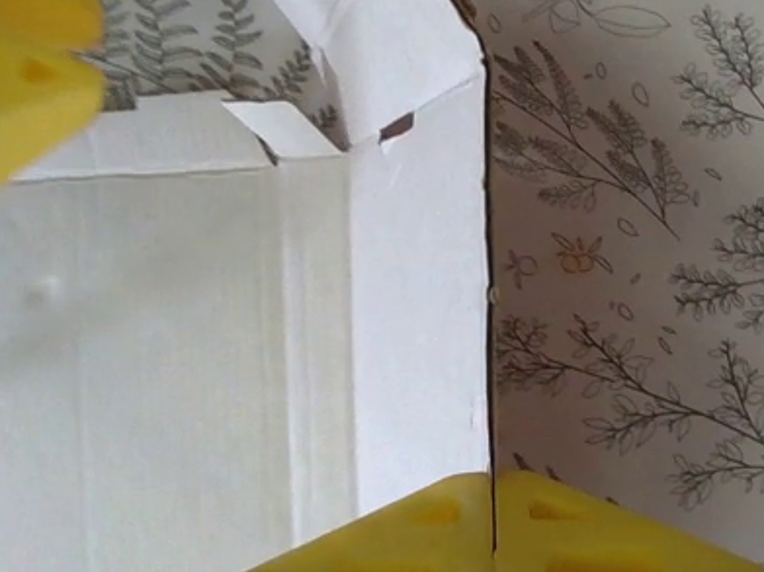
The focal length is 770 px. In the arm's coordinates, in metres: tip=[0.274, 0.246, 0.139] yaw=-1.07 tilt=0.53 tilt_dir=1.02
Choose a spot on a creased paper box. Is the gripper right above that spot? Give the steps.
Creased paper box: at (196, 346)
Where the gripper would land: (612, 353)
Gap right in the image ≈ -0.137 m
Gap up in the image ≈ -0.001 m
Image right, in the arm's axes = (cos(yaw), sin(yaw)) = (cos(-1.07), sin(-1.07)) = (0.480, -0.877)
Image up, in the arm's axes = (-sin(yaw), cos(yaw)) = (0.877, 0.480)
Move = gap right × image right + gap up × image up = -0.137 × (0.480, -0.877) + (-0.001) × (0.877, 0.480) = (-0.067, 0.120) m
New position = tip + move = (0.274, 0.246) + (-0.067, 0.120) = (0.207, 0.366) m
Distance to move = √((-0.067)² + 0.120²) = 0.137 m
Lined up (within 0.02 m)? 0.137 ≥ 0.02, so no
